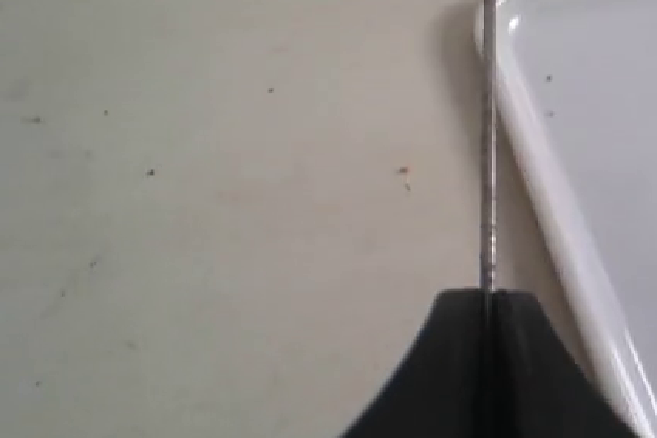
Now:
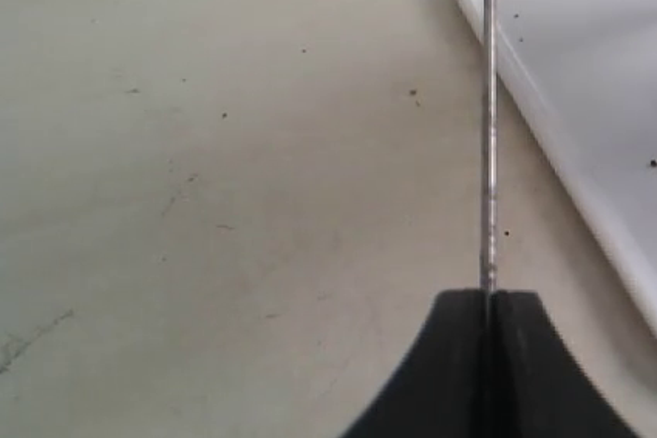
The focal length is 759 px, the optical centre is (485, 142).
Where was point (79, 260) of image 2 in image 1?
out of view
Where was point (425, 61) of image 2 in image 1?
[426, 125]
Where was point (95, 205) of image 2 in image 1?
out of view
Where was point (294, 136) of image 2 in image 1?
[239, 216]
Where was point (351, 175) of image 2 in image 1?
[306, 285]
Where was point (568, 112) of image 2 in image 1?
[597, 227]
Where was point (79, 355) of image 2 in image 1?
out of view
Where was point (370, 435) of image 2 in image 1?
on the gripper
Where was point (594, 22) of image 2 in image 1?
[644, 100]
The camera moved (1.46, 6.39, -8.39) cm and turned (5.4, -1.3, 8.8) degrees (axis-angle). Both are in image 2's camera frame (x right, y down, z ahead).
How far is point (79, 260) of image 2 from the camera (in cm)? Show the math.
In image 1: out of view, so can't triangulate
Depth by eye ≈ 29.8 cm
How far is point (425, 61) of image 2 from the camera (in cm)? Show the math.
In image 1: (426, 125)
Lens distortion: small
With the camera's turn undone = (426, 125) rotated by (-5.4, 1.3, -8.8) degrees = (447, 204)
Disparity in y = 204 - 61 = 143 px
Pixels from centre = 204 - 142 = 62 px
Depth = (focal length × move down - pixels from centre × move ahead) / disparity = (759 × 6.39 - 62 × (-8.39)) / 143 = (4850.01 - (-520.18)) / 143 = 5370.19 / 143 = 37.6 cm
